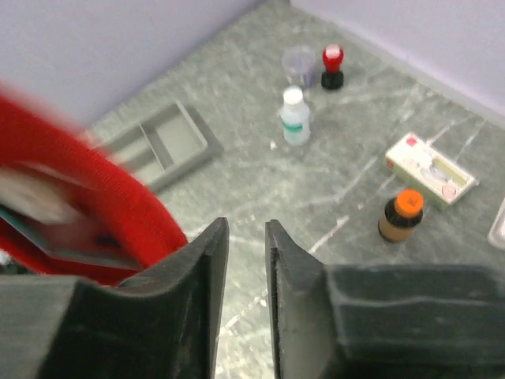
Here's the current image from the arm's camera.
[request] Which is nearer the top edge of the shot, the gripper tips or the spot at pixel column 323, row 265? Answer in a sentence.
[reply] The gripper tips are nearer the top of the shot than the spot at pixel column 323, row 265.
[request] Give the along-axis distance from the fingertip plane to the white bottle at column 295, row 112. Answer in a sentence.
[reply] The forward offset of the white bottle at column 295, row 112 from the gripper's fingertips along the gripper's pointing direction is 303 millimeters.
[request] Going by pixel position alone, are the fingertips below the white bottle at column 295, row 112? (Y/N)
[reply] Y.
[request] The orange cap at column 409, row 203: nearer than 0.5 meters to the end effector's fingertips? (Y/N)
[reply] Y
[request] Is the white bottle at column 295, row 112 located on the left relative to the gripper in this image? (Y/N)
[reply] N
